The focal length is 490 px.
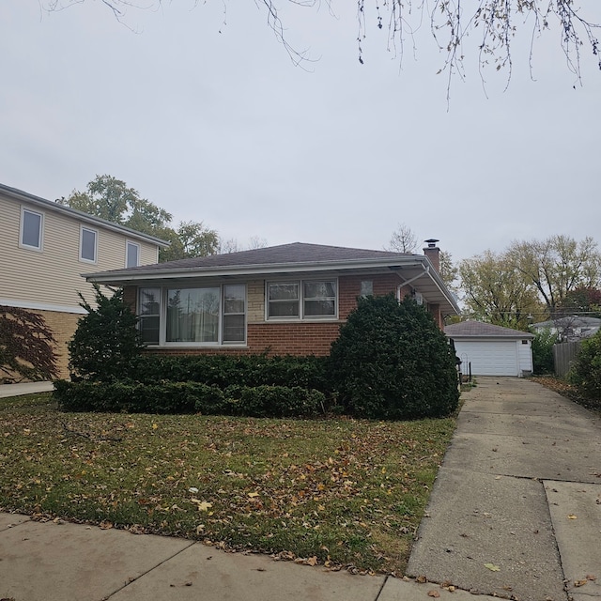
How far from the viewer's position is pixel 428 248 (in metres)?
17.6

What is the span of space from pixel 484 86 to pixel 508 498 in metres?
3.76

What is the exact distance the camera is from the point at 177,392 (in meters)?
10.1

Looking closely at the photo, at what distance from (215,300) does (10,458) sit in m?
6.54

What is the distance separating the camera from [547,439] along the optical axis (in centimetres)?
749

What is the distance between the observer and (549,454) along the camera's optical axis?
21.1 feet

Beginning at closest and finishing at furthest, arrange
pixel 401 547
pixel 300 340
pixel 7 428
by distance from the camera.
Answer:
1. pixel 401 547
2. pixel 7 428
3. pixel 300 340

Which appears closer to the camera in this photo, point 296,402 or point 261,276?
point 296,402

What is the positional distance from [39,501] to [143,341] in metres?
8.05

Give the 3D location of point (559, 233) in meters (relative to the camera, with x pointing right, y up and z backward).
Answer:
(22.58, 5.86, -43.06)

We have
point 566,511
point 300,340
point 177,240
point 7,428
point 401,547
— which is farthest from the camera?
point 177,240

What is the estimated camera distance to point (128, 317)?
11797mm

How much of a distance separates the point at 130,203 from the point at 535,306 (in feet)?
119

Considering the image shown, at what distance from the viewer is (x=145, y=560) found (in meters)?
3.51

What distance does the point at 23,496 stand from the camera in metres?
4.79

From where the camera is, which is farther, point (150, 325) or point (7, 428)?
point (150, 325)

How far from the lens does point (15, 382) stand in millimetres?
16984

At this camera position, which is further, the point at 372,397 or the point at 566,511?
the point at 372,397

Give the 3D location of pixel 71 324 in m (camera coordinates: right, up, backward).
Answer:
(-8.99, -0.94, -19.39)

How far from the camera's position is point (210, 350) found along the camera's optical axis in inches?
472

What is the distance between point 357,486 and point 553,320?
41156mm

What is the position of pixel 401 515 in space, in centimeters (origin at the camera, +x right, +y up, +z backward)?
(88, -187, -429)

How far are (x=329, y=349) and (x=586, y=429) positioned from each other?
506 cm
